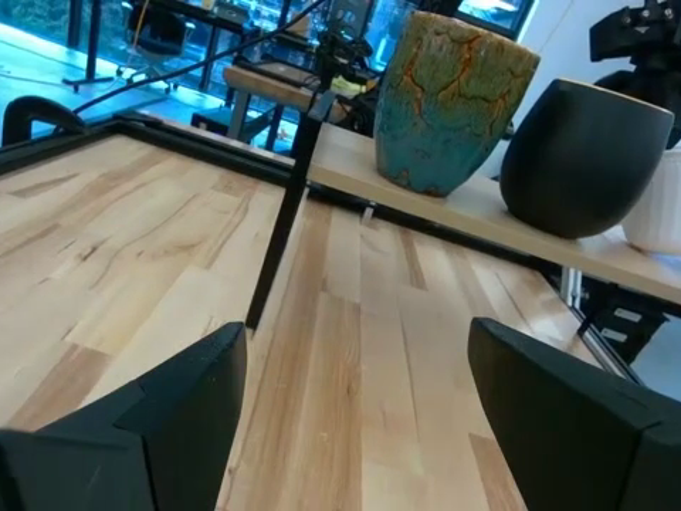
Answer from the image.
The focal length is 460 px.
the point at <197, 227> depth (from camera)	51.8 cm.
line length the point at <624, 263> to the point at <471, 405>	17.1 cm.
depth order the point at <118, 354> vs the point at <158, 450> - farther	The point at <118, 354>.
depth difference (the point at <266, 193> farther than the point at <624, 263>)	31.0 cm.
